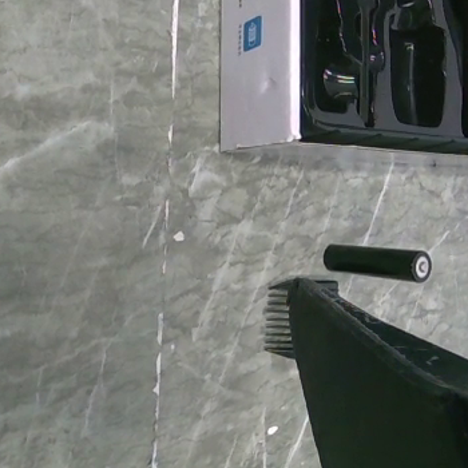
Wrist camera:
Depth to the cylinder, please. 12.1 inches
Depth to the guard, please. 12.8 inches
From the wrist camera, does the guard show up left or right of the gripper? Right
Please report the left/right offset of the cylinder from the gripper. 5.3 inches to the right
